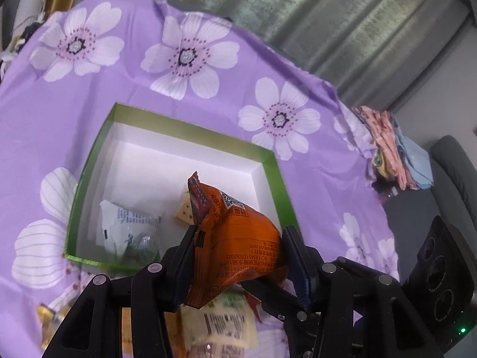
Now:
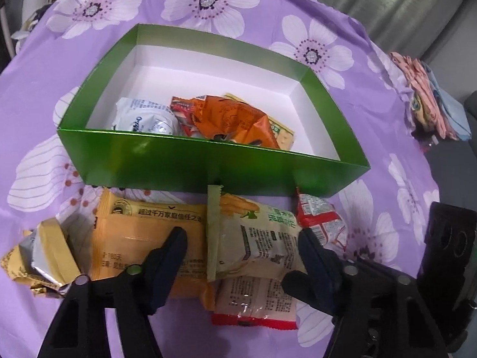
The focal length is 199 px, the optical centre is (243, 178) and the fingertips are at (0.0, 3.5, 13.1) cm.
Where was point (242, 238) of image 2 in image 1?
[205, 323]
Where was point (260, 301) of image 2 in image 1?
[217, 356]
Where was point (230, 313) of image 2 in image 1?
out of view
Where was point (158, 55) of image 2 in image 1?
[133, 133]
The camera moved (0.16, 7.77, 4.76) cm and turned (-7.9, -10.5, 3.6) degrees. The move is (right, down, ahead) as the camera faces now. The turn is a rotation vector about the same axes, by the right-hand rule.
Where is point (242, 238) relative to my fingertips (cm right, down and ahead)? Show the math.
Same point in image 1: (205, 323)
Lens distortion: too large to triangulate
Depth by eye ~ 11.9 cm
Right of the camera = (x - centre x) * depth / focal length = (242 - 243) * 11.9 / 199 = -0.1 cm
Down from the camera = (y - centre y) * depth / focal length = (238 - 178) * 11.9 / 199 = 3.6 cm
From the fingertips = (right, down, depth) - fingertips = (-0.1, 3.6, 11.9) - (0.0, 3.5, 13.1) = (-0.1, 0.1, -1.2) cm
If I closed now, would that point be between the fingertips? yes
